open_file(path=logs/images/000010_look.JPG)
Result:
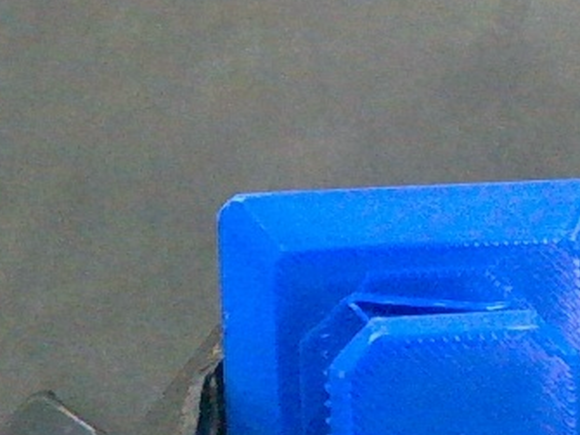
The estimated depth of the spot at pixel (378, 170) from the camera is 49 centimeters.
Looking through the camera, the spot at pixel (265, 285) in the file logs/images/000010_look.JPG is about 8 centimeters away.
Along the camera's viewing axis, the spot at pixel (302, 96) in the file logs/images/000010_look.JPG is 57 centimeters out.
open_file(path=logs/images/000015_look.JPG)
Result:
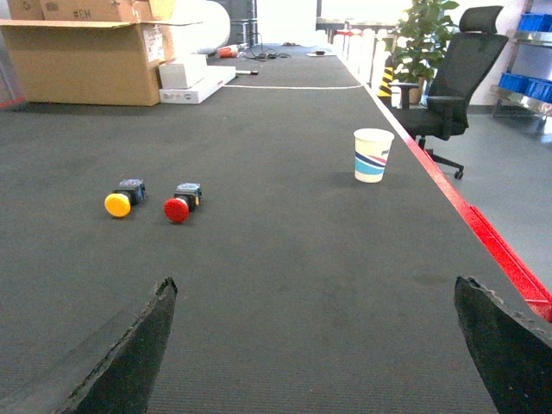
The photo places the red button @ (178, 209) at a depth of 53 centimeters.
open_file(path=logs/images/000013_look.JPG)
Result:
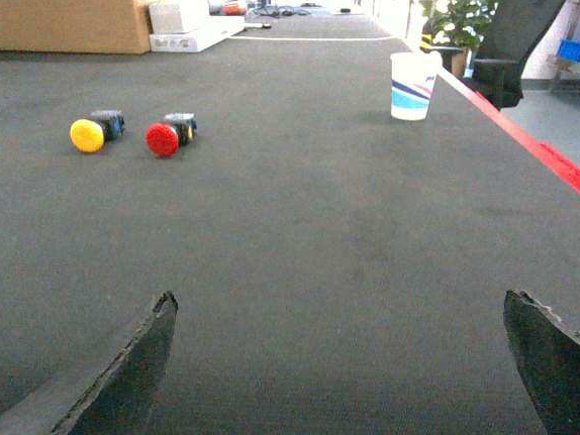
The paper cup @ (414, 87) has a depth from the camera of 62 centimeters.
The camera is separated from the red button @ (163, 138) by 49 centimeters.
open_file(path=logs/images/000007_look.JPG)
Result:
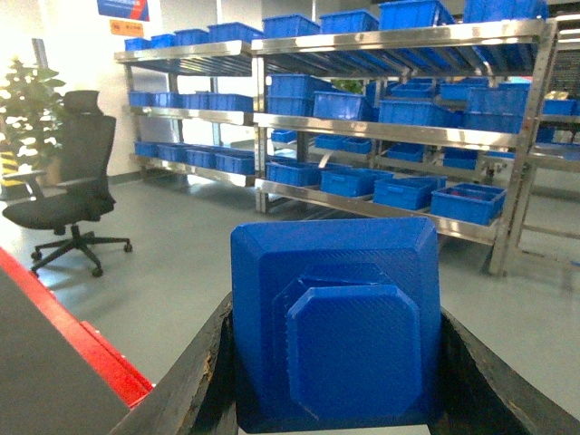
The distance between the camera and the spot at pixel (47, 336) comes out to 57 centimeters.
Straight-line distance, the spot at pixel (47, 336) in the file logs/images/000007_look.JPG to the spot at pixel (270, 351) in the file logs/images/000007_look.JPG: 64 centimeters.
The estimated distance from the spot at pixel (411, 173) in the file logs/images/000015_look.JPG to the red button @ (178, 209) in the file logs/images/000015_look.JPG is 48 centimeters.
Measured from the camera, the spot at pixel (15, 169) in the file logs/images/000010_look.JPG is 62 centimeters away.
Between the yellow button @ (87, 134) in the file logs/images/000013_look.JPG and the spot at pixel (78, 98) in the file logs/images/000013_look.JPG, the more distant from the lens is the spot at pixel (78, 98) in the file logs/images/000013_look.JPG.
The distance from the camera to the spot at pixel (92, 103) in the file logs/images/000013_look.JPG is 73 centimeters.
